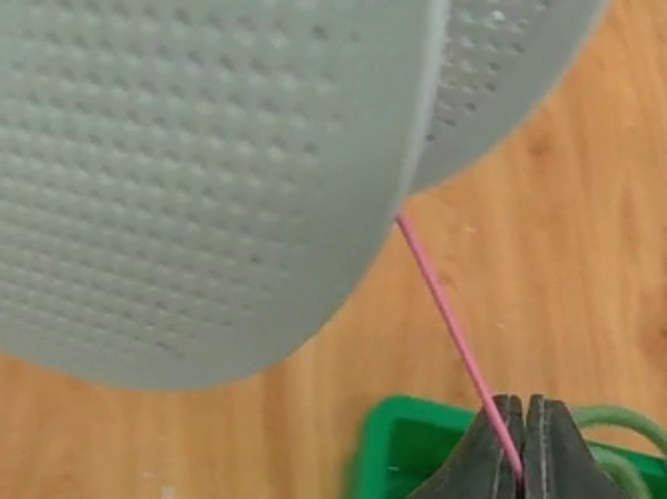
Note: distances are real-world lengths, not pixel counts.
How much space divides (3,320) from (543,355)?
0.413m

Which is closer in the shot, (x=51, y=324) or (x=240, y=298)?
(x=240, y=298)

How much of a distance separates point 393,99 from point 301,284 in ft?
0.112

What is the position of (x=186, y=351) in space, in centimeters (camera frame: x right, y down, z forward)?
(-2.2, 1.6, 14.0)

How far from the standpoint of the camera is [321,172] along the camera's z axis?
0.330 feet

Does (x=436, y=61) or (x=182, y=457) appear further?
(x=182, y=457)

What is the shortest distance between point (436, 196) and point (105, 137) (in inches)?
17.38

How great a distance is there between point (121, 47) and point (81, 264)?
1.72 inches

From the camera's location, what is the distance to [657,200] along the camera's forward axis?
2.057 feet

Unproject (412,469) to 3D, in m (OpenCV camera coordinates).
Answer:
(0.042, 0.117, 0.455)

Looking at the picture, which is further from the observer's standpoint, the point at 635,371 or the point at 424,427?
the point at 635,371

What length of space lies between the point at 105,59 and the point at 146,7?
1.1 cm

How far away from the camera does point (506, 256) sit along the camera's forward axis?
0.550 meters

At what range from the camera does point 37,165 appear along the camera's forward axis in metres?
0.128

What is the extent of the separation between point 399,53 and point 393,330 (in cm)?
41.7

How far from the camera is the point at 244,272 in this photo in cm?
12.0

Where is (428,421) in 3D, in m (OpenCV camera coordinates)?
(0.046, 0.083, 0.413)

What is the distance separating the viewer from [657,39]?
2.303ft

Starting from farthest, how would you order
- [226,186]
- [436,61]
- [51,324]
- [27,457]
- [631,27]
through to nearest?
1. [631,27]
2. [27,457]
3. [51,324]
4. [226,186]
5. [436,61]

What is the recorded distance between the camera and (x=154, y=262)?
0.422ft

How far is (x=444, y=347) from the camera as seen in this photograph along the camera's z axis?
0.506 metres

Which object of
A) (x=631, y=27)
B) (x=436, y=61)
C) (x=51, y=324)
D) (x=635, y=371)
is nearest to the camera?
(x=436, y=61)

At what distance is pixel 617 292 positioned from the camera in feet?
1.888
